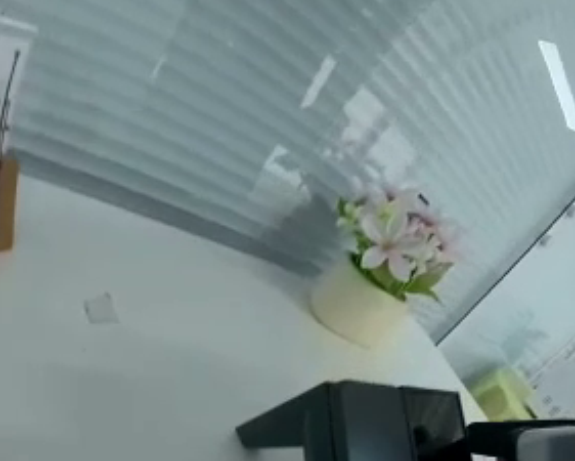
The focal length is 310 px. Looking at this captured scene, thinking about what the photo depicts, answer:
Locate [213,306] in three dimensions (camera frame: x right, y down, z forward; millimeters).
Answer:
(-70, 68, 289)

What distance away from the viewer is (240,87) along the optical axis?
1.146 ft

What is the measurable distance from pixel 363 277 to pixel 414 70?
273 mm

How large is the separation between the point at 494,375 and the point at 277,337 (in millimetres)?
837

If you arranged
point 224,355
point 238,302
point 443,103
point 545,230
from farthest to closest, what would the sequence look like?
point 545,230 → point 443,103 → point 238,302 → point 224,355

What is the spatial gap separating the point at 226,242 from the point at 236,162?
105 mm

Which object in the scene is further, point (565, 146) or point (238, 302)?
point (565, 146)

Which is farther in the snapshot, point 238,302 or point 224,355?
point 238,302

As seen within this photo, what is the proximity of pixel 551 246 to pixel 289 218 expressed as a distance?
2.083 feet

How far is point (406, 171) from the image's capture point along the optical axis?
0.442 m

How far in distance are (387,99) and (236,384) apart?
0.370 meters

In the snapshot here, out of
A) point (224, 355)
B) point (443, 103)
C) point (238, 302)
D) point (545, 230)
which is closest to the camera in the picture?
point (224, 355)

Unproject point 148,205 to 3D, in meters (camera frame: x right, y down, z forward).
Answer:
(-0.163, -0.033, 0.379)

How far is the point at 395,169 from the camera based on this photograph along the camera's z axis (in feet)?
1.440

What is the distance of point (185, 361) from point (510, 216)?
2.014ft

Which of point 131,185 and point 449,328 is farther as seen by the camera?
point 449,328

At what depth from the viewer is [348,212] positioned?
0.346 m

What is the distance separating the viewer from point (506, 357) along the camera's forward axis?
0.818m

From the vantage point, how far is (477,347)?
2.354 ft

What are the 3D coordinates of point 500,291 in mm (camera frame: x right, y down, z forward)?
(505, 124, 617)

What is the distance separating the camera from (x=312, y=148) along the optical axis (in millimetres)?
401

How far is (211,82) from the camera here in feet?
1.115

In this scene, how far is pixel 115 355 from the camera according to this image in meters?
0.189
